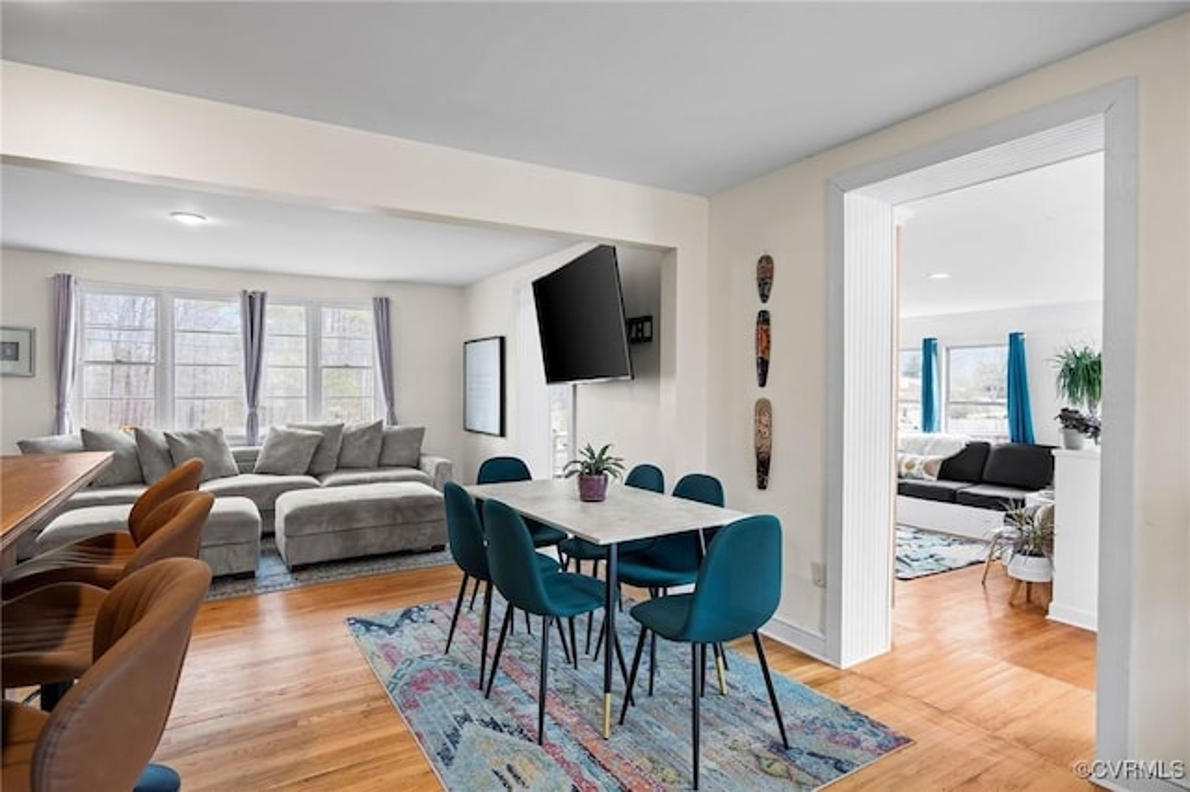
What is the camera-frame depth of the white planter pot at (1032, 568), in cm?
395.3
